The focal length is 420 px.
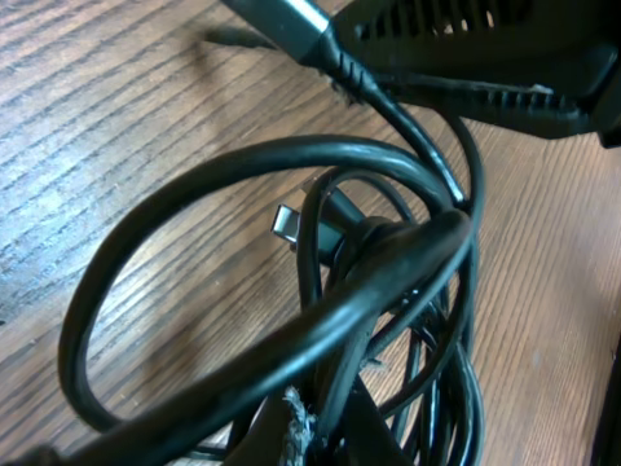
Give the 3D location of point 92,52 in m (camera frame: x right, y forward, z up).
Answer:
(-0.087, 0.172, 0.072)

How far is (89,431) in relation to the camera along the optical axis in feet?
0.488

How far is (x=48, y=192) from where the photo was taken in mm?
155

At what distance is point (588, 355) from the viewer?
363 millimetres

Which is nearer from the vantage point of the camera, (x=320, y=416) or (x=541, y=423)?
(x=320, y=416)

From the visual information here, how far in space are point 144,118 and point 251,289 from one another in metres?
0.086

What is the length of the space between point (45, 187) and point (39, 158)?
0.011 m

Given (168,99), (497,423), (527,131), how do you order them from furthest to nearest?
(497,423) > (168,99) > (527,131)

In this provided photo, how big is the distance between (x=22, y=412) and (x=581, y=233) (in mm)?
446

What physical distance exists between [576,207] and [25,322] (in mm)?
445

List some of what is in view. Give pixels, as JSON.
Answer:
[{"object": "silver-tipped plug", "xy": [287, 223]}]

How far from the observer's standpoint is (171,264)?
175mm

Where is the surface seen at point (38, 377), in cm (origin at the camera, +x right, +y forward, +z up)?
(-9.1, 14.4, -4.8)

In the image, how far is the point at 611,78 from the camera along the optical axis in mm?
96

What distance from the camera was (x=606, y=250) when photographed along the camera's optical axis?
0.424 meters

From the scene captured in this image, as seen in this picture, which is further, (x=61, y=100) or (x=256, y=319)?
(x=256, y=319)

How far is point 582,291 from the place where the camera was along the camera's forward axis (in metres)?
0.378

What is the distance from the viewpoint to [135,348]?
6.36 inches
